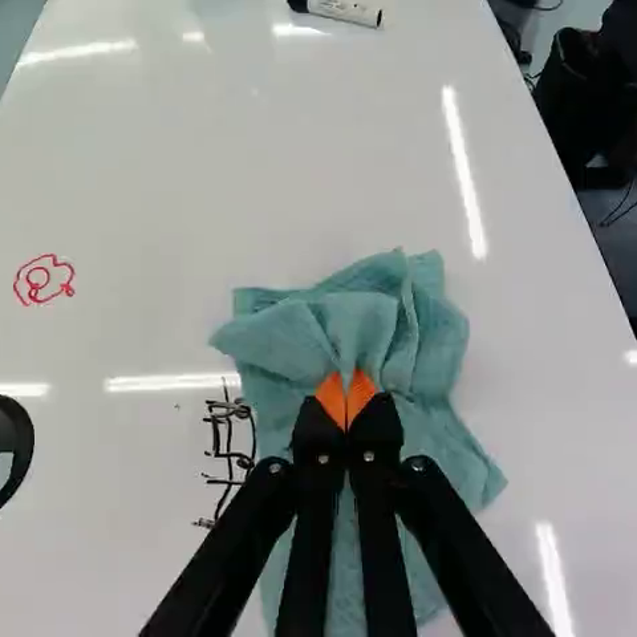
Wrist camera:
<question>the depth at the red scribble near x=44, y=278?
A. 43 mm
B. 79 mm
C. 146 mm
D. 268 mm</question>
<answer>D. 268 mm</answer>
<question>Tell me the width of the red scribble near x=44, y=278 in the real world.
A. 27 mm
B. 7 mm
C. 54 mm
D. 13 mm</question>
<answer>C. 54 mm</answer>
